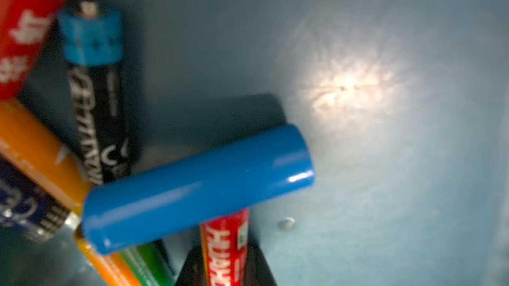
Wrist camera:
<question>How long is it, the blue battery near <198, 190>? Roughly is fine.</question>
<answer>around 5 centimeters</answer>
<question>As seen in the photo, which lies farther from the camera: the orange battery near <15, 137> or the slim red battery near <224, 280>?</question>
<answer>The slim red battery is more distant.</answer>
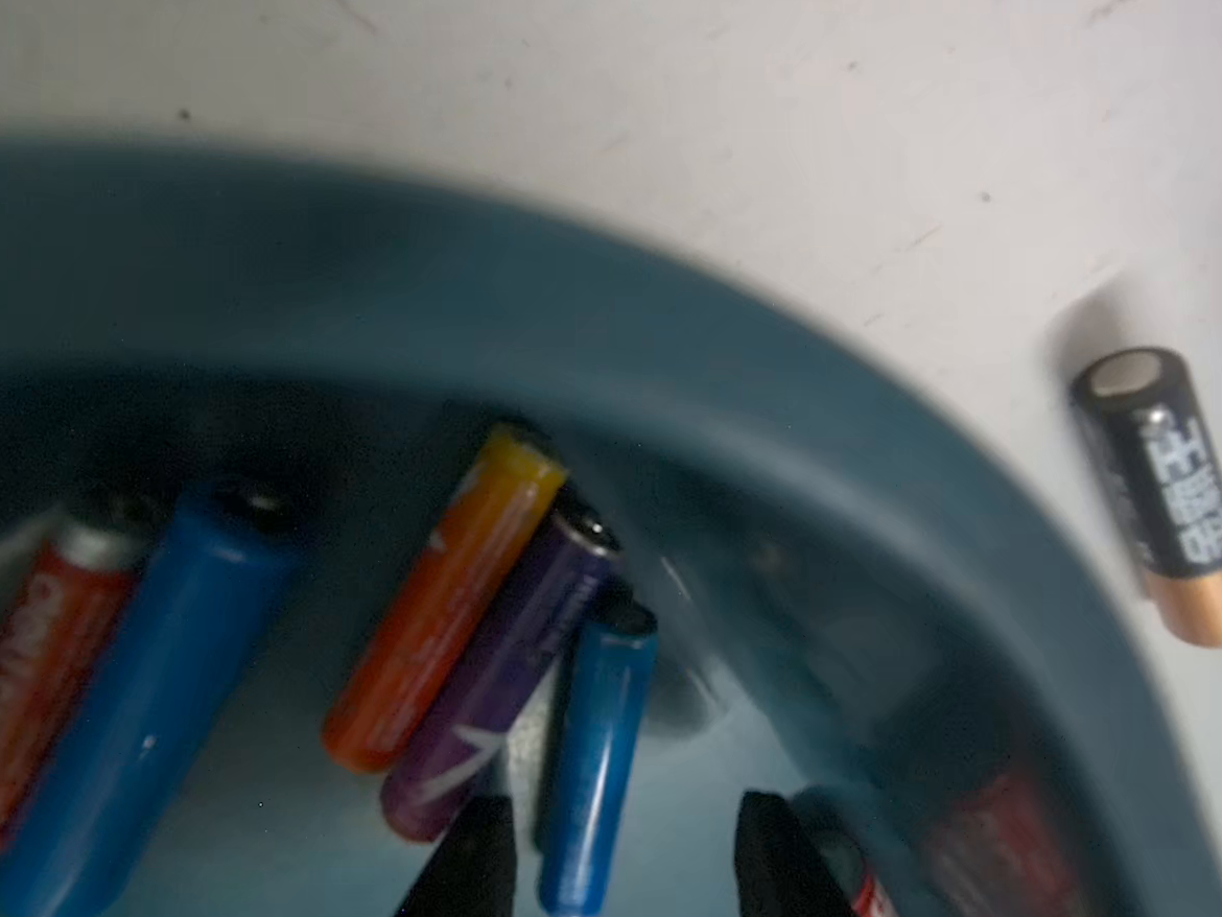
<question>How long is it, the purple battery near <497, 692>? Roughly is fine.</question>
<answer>around 5 centimeters</answer>
